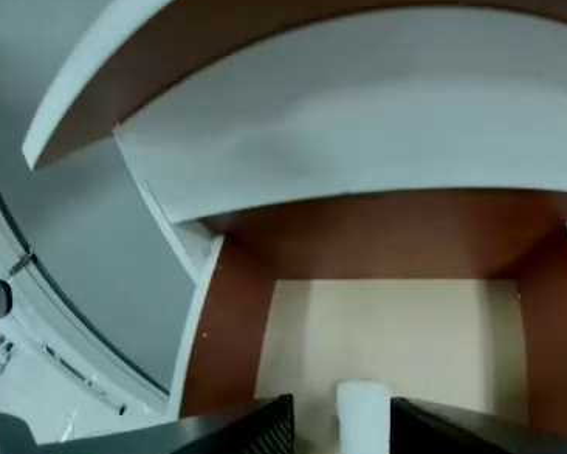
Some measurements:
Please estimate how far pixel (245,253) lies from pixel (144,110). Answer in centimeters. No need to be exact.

15cm

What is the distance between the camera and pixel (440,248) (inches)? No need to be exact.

6in

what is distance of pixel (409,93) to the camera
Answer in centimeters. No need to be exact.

9cm

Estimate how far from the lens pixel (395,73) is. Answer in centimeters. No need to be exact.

9cm

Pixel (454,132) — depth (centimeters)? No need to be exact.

9cm

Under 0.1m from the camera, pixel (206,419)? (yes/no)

Yes

